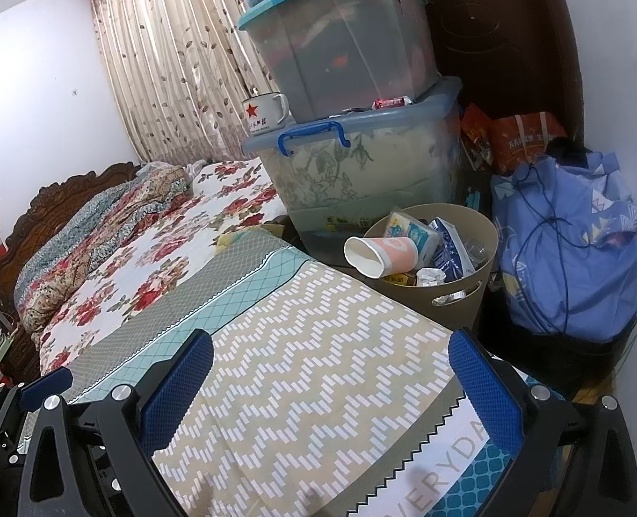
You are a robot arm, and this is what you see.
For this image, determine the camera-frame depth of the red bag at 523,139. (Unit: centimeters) 83.5
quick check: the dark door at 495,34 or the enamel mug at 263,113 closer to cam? enamel mug
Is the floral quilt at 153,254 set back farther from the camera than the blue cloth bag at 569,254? yes
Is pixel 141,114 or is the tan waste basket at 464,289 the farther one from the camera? pixel 141,114
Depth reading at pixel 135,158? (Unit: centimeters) 212.1
